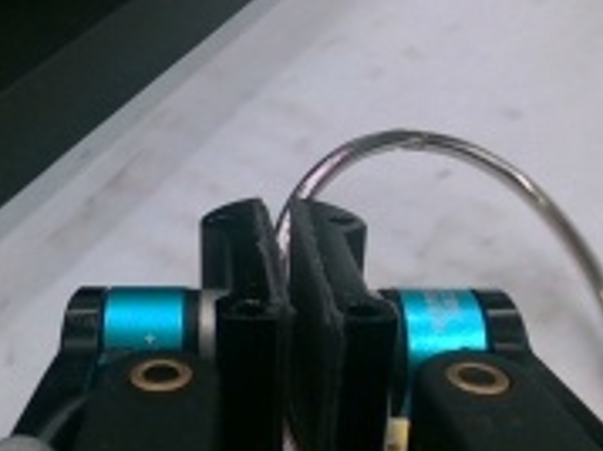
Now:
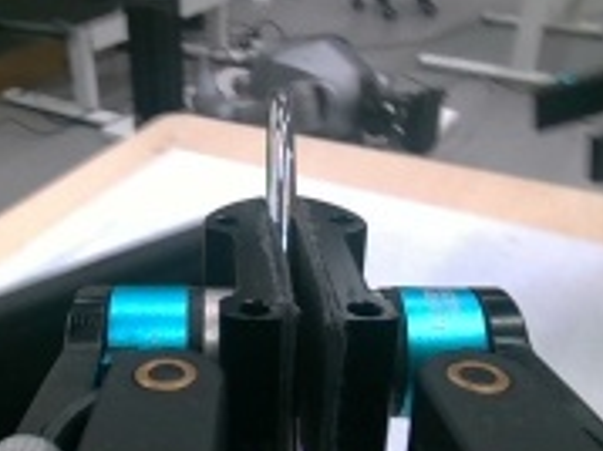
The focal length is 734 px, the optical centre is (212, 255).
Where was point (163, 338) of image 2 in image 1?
moved
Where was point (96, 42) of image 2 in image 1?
out of view
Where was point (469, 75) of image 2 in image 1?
out of view
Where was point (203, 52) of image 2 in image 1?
out of view
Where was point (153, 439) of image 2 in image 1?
on the gripper
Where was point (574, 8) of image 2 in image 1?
out of view
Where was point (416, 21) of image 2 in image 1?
out of view
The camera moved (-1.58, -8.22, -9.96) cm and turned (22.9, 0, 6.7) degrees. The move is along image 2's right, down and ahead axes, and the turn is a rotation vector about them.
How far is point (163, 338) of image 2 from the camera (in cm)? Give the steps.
Match in image 1: it moved, so can't triangulate
Depth by eye ≈ 8.8 cm
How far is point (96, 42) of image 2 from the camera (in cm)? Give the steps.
Match in image 1: out of view, so can't triangulate
Depth by eye ≈ 221.0 cm
